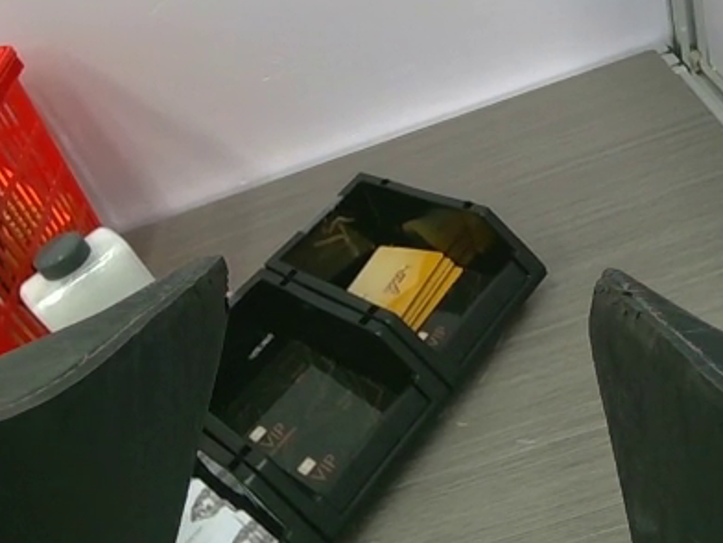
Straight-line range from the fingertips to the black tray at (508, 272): 38.6 centimetres.
